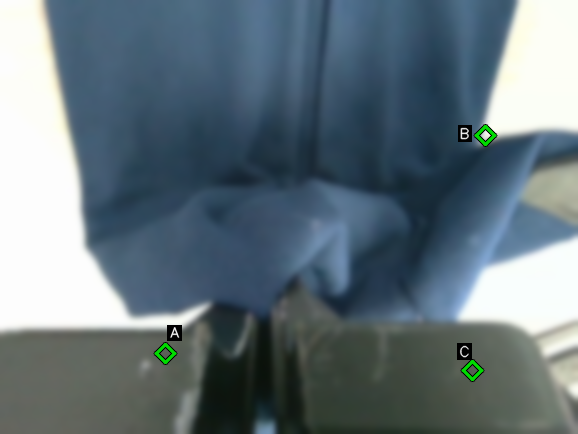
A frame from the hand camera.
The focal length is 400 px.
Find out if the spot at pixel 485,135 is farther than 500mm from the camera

no

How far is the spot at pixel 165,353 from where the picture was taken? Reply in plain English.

From where the picture was taken, the spot at pixel 165,353 is about 33mm away.

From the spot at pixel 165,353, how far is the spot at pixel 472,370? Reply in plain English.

The spot at pixel 472,370 lies at a distance from the spot at pixel 165,353 of about 25mm.

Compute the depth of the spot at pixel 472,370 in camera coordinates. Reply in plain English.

In camera coordinates, the spot at pixel 472,370 has a depth of 33mm.

